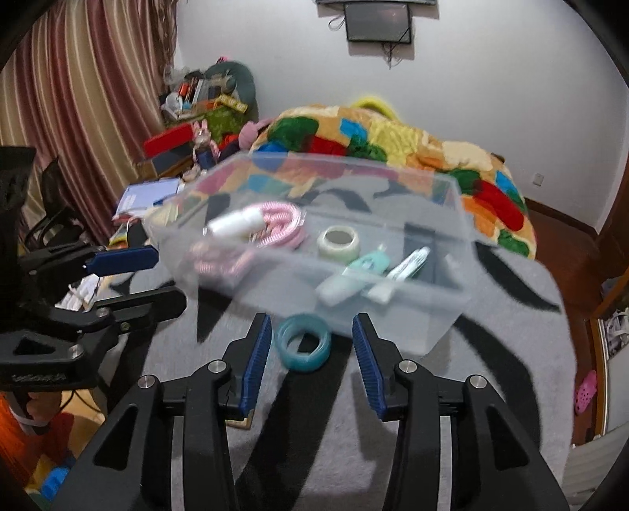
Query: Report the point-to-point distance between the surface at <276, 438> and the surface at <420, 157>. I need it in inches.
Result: 31.0 in.
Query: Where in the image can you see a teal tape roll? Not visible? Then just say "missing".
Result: <303, 342>
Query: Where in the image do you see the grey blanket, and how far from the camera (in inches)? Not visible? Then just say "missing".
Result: <491, 354>, 5.6 in
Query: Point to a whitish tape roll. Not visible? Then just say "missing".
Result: <339, 243>
